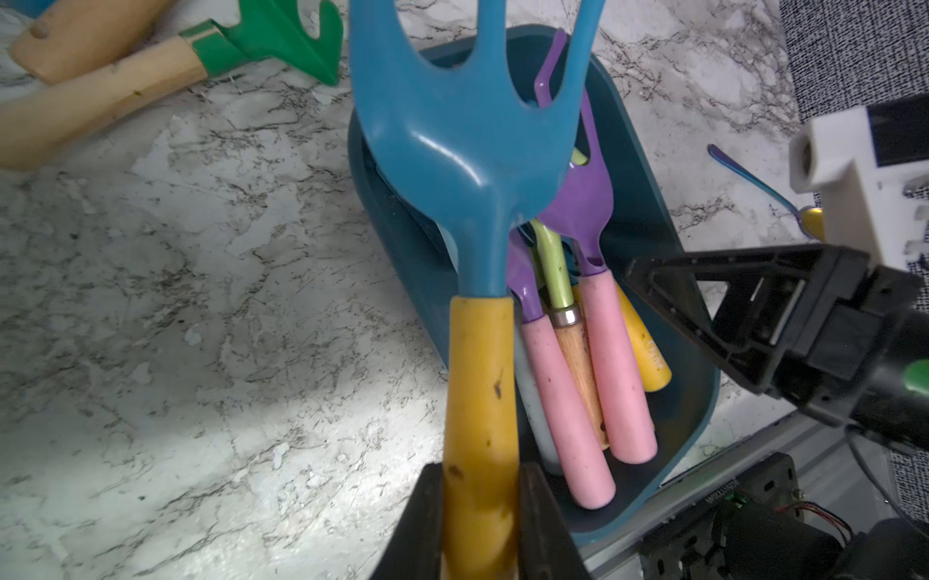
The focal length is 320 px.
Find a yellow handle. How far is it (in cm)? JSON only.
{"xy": [472, 460], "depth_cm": 7.0}
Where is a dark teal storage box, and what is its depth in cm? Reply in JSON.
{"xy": [640, 230], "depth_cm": 21.0}
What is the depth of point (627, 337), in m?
0.181
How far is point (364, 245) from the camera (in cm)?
19.4
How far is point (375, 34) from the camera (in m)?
0.077
